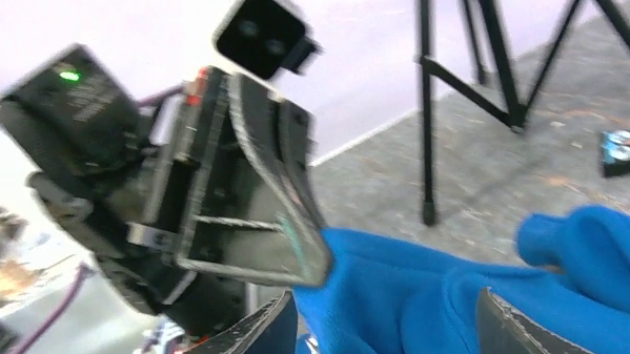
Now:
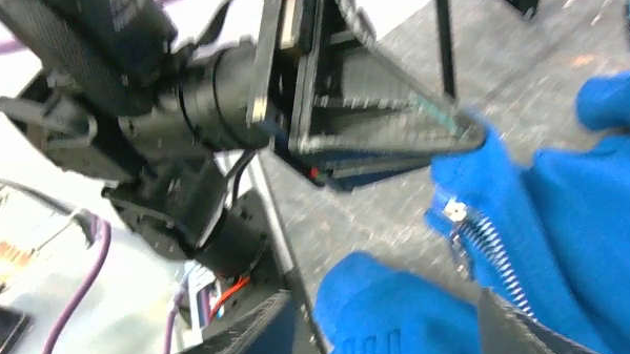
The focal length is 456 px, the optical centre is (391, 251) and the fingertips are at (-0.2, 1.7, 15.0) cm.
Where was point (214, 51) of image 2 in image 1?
[157, 144]
